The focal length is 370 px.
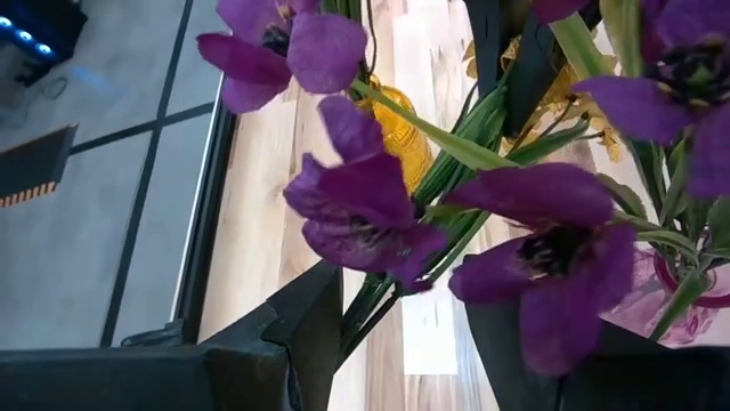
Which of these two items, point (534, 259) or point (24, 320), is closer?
point (534, 259)

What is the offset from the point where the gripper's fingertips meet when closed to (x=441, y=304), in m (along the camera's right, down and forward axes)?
(0.050, 0.059, 0.193)

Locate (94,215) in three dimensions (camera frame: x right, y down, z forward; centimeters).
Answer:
(-142.3, 3.1, 189.5)

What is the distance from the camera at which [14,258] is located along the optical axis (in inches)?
78.50

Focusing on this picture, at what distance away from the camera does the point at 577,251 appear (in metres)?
0.064

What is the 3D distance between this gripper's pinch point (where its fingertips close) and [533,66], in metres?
0.103

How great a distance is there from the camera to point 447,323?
29.5 centimetres

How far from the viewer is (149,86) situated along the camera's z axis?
7.198ft

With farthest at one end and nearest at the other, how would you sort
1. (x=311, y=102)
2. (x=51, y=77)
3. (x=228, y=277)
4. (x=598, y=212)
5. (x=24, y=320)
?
(x=51, y=77)
(x=24, y=320)
(x=311, y=102)
(x=228, y=277)
(x=598, y=212)

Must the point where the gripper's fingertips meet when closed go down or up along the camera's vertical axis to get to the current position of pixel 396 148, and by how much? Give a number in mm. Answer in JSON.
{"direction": "up", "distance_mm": 68}

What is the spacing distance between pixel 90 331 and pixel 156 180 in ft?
2.384

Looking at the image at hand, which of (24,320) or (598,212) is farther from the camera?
(24,320)

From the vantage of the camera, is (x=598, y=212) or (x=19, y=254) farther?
(x=19, y=254)

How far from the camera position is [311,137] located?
43.4cm

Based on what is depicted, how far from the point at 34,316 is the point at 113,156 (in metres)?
0.874

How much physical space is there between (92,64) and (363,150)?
130.93 inches

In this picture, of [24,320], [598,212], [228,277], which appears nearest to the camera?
[598,212]

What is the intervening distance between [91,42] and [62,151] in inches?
39.33

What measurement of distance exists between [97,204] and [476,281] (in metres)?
2.343

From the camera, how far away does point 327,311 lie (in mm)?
85

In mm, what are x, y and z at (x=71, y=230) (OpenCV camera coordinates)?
(-1559, 109, 1915)

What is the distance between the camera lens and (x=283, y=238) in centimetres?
39.1

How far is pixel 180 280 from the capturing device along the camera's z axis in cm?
40.1

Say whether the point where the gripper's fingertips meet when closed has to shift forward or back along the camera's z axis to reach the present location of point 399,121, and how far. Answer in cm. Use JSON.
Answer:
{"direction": "forward", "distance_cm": 17.8}

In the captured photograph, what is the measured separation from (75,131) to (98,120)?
0.192 m

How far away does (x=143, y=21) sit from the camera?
8.406 feet

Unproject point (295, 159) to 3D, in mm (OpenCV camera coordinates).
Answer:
(-84, -58, 429)
